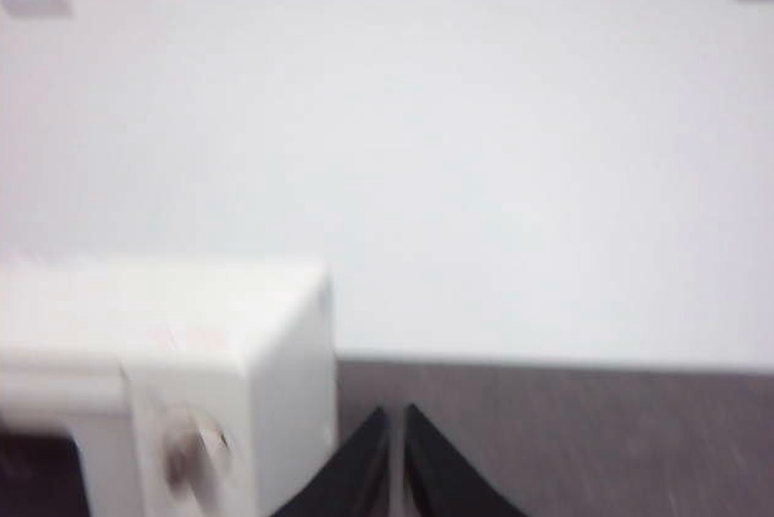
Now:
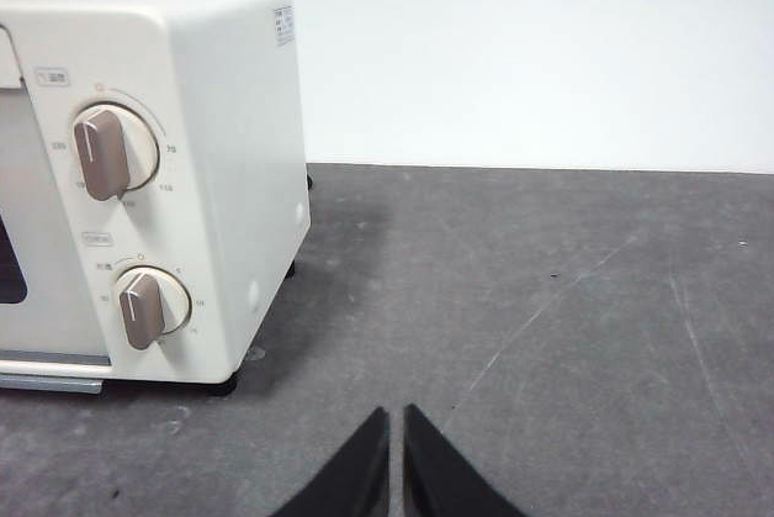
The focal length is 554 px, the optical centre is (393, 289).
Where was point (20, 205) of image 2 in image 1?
[108, 487]
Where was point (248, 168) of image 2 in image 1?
[292, 437]
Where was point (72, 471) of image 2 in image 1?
out of view
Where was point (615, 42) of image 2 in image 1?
[606, 265]
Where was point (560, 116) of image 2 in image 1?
[561, 322]
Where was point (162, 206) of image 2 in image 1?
[224, 495]
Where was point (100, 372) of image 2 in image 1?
out of view
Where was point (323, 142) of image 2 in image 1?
[348, 338]
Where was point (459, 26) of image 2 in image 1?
[469, 249]
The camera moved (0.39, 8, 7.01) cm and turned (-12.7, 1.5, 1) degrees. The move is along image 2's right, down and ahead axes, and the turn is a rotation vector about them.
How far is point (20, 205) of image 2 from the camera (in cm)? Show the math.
Same point in image 1: (108, 487)
Lens distortion: small
With the camera's turn undone = (108, 487) rotated by (12.7, -1.5, -1) degrees = (107, 363)
Parallax in y = 363 - 205 = 158 px
Pixels from centre = 363 - 289 = 74 px
Depth = (focal length × move down - pixels from centre × move ahead) / parallax = (554 × 8 - 74 × 7.01) / 158 = (4432 - 518.74) / 158 = 3913.26 / 158 = 24.8 cm
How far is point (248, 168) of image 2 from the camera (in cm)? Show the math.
Same point in image 1: (292, 437)
Lens distortion: small
With the camera's turn undone = (292, 437) rotated by (12.7, -1.5, -1) degrees = (282, 313)
Parallax in y = 313 - 168 = 145 px
Pixels from centre = 313 - 289 = 24 px
Depth = (focal length × move down - pixels from centre × move ahead) / parallax = (554 × 8 - 24 × 7.01) / 145 = (4432 - 168.24) / 145 = 4263.76 / 145 = 29.4 cm
